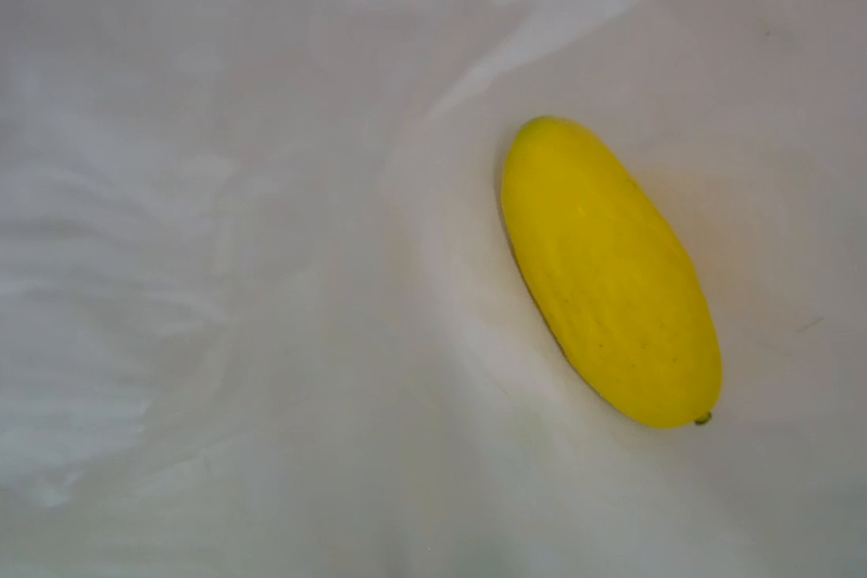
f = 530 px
Before I do anything, I need to know how wide the yellow oblong plastic fruit located at column 604, row 262 is. (in centimeters) A rough figure will do. Return JSON.
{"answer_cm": 5}
longest dimension the yellow oblong plastic fruit located at column 604, row 262
(in centimeters) A rough figure will do. Return JSON.
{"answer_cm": 12}
What's the distance between the yellow oblong plastic fruit located at column 604, row 262 and the plastic bag located at column 122, row 367? (in centimeters) A rough figure will do. Return JSON.
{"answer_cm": 16}
